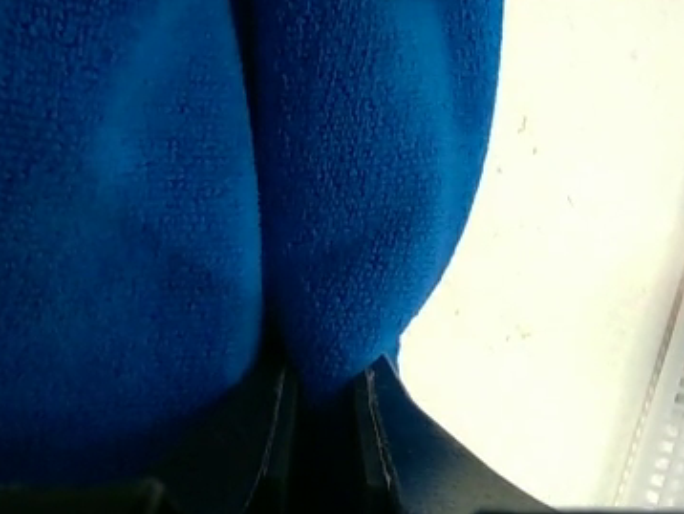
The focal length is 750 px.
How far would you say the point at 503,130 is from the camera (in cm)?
24.5

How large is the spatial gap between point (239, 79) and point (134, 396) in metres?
0.051

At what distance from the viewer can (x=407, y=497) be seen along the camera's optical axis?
76 mm

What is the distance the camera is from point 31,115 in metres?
0.092

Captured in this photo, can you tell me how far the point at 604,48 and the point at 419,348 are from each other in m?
0.163

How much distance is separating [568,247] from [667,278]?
18.8 centimetres

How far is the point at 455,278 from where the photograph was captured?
0.236 meters

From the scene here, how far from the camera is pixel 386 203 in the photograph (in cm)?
12.5

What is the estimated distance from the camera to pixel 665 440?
459 millimetres

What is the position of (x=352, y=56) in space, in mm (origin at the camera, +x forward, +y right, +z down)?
(115, 2, -30)

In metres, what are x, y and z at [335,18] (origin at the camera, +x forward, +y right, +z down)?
(0.113, -0.001, -0.036)

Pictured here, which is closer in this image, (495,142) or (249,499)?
(249,499)

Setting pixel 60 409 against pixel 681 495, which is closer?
pixel 60 409

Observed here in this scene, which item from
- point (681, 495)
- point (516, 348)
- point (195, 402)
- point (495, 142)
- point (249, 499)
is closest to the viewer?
point (249, 499)

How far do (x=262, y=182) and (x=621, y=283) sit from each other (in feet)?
1.025

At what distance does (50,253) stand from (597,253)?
0.293 meters

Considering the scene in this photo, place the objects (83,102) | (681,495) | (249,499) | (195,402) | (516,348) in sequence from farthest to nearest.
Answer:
(681,495), (516,348), (195,402), (83,102), (249,499)

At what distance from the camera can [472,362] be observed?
25.7 cm

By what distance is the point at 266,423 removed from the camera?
10.1 centimetres

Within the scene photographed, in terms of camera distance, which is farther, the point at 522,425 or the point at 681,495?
the point at 681,495

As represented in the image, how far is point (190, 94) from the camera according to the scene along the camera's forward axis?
0.110m

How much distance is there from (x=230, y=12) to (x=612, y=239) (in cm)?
28.8

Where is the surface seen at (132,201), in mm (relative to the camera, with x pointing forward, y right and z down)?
(106, -30, -8)
